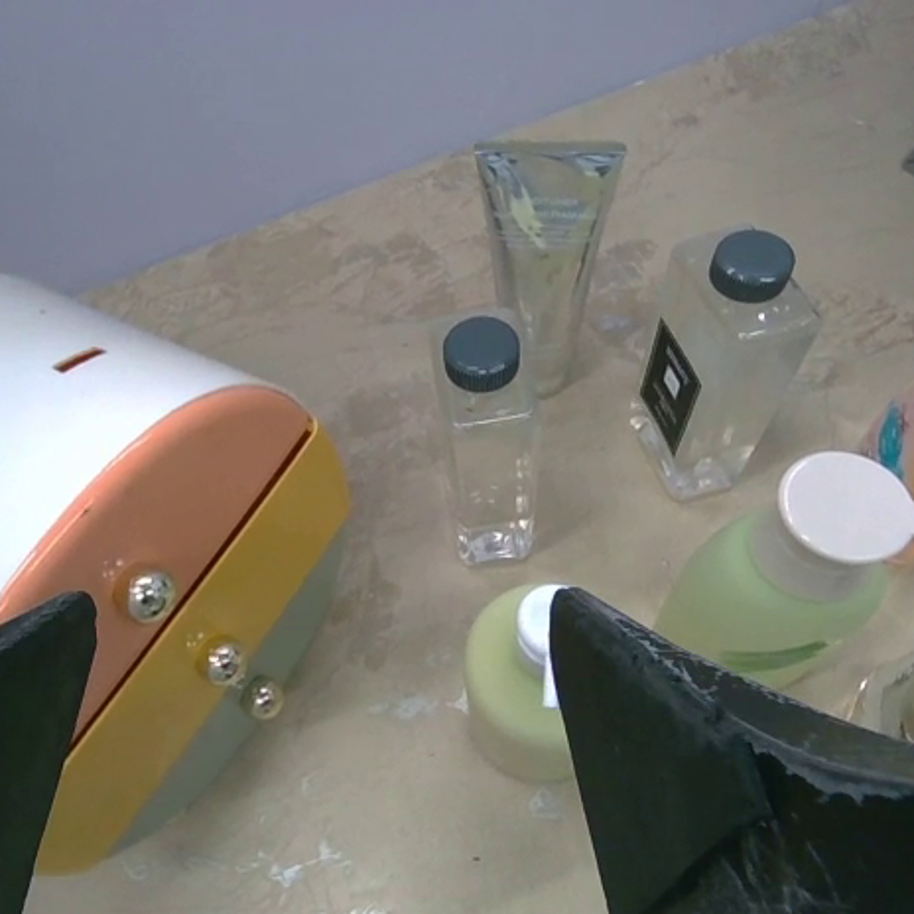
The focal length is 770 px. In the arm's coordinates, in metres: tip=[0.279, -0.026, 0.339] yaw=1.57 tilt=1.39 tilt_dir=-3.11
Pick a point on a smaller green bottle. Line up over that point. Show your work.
Smaller green bottle: at (788, 580)
Where the gripper would land: (442, 833)
Offset right in the image ≈ 0.157 m
Offset up in the image ≈ 0.073 m
Image right, in the arm's axes = (cos(yaw), sin(yaw)) = (cos(1.57), sin(1.57)) = (0.001, 1.000)
Image up, in the arm's axes = (-sin(yaw), cos(yaw)) = (-1.000, 0.001)
Move = offset right × image right + offset up × image up = 0.157 × (0.001, 1.000) + 0.073 × (-1.000, 0.001) = (-0.073, 0.157) m
New position = tip + move = (0.279, -0.026) + (-0.073, 0.157) = (0.206, 0.131) m
Distance to move = √((-0.073)² + 0.157²) = 0.173 m
Already lined up (within 0.02 m)? 0.173 ≥ 0.02, so no
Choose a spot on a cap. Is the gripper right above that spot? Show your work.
Cap: at (753, 261)
Where the gripper would land: (442, 833)
Offset right in the image ≈ 0.171 m
Offset up in the image ≈ 0.217 m
Image right, in the arm's axes = (cos(yaw), sin(yaw)) = (cos(1.57), sin(1.57)) = (0.001, 1.000)
Image up, in the arm's axes = (-sin(yaw), cos(yaw)) = (-1.000, 0.001)
Move = offset right × image right + offset up × image up = 0.171 × (0.001, 1.000) + 0.217 × (-1.000, 0.001) = (-0.217, 0.171) m
New position = tip + move = (0.279, -0.026) + (-0.217, 0.171) = (0.062, 0.145) m
Distance to move = √((-0.217)² + 0.171²) = 0.276 m
Lined up (within 0.02 m)? 0.276 ≥ 0.02, so no
